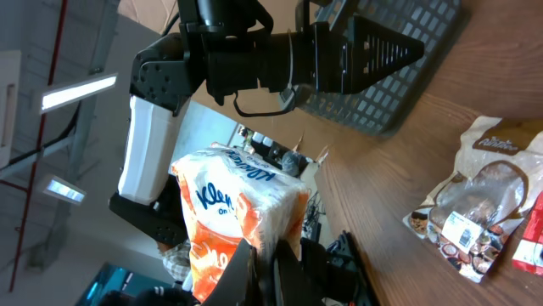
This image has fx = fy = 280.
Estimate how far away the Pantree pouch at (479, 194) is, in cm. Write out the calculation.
Physical span ≈ 21.5 cm
Edge pixels: (440, 252), (532, 120)
Span in the image = √((532 − 440)² + (252 − 120)²) = 161 px
Distance from the camera = focal length × physical span / span in the image = 280 × 21.5 / 161 = 37.4 cm
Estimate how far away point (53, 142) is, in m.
3.712
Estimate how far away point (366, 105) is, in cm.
63.0
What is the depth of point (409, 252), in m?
0.477
